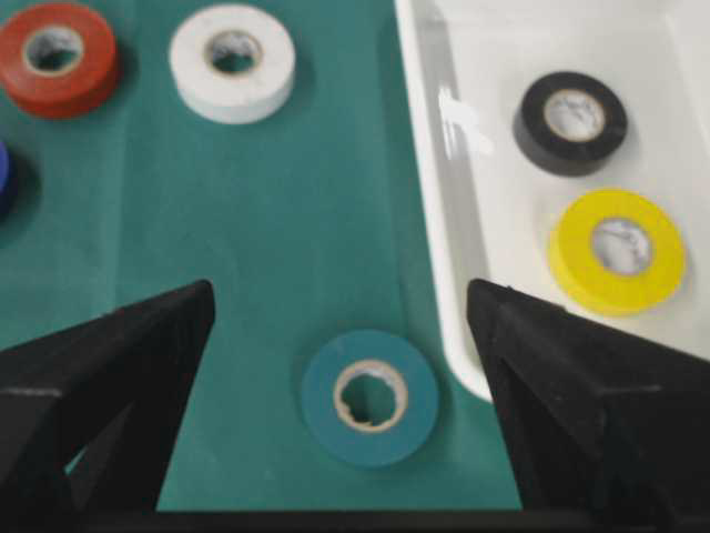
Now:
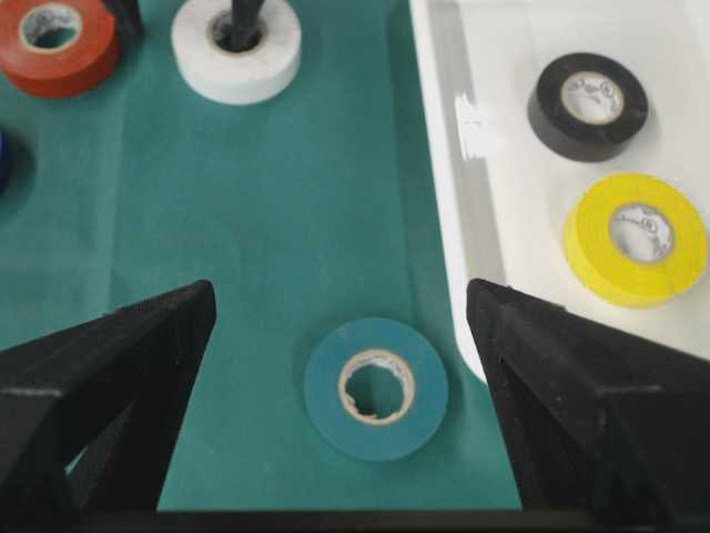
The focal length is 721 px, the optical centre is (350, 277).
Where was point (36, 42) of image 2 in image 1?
[39, 65]
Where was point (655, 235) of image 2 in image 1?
[634, 248]
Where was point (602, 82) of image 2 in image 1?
[584, 100]
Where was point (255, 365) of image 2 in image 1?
[254, 376]
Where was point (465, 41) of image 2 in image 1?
[453, 60]
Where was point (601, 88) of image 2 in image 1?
[583, 105]
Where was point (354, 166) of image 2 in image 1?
[347, 182]
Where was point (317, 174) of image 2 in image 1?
[312, 191]
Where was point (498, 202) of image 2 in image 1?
[485, 217]
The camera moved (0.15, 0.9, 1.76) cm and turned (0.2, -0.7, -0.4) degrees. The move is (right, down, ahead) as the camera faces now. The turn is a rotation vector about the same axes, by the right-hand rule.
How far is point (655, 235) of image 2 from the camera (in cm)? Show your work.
Match in image 1: (634, 248)
Lens distortion: small
Without the rotation = (634, 248) rotated by (-0.2, 0.7, 0.4) degrees = (644, 252)
Shift in y = 252 - 235 = 17 px
Pixels from centre = 252 - 277 = -25 px
Depth = (focal length * move down - pixels from centre * move ahead) / shift = (721 * 0.9 - (-25) * 1.76) / 17 = (648.9 - (-44)) / 17 = 692.9 / 17 = 40.8 cm
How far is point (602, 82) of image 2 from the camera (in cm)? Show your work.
Match in image 1: (584, 100)
Lens distortion: small
Without the rotation = (584, 100) rotated by (-0.2, 0.7, 0.4) degrees = (595, 104)
Shift in y = 104 - 82 = 22 px
Pixels from centre = 104 - 277 = -173 px
Depth = (focal length * move down - pixels from centre * move ahead) / shift = (721 * 0.9 - (-173) * 1.76) / 22 = (648.9 - (-304.48)) / 22 = 953.38 / 22 = 43.3 cm
